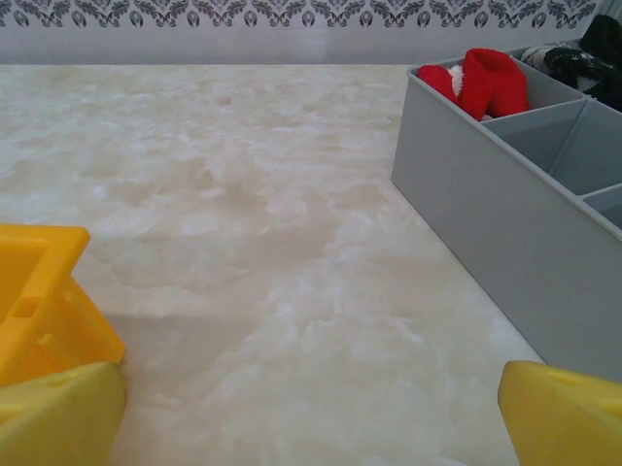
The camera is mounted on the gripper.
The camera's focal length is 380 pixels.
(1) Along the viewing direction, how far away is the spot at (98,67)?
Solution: 40.7 centimeters
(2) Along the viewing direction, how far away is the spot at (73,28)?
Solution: 39.9 centimeters
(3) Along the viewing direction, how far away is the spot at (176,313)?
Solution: 20.2 centimeters
